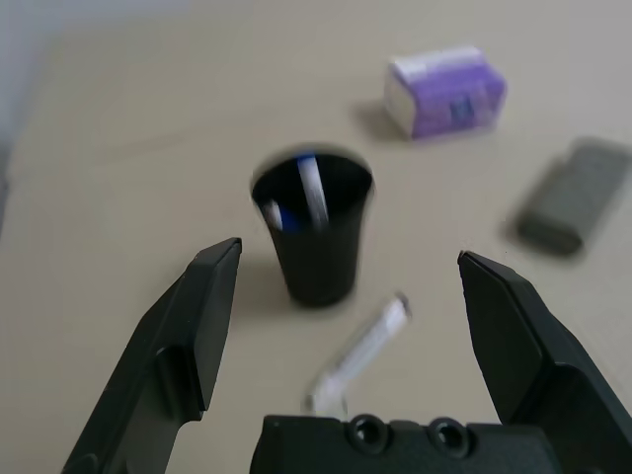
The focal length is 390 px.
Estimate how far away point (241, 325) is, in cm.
34.1
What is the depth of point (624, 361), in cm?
29.5
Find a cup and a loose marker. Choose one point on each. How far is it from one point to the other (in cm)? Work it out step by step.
Cup: at (316, 232), depth ≈ 24.7 cm
Loose marker: at (359, 351), depth ≈ 31.7 cm
Gap in the image plane ≈ 10.2 cm
Depth gap = 31.7 - 24.7 = 7.0 cm
Distance = sqrt(gap in the image plane^2 + depth gap^2) = sqrt(10.2^2 + 7.0^2) = 12.4 cm
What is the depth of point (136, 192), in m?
0.48
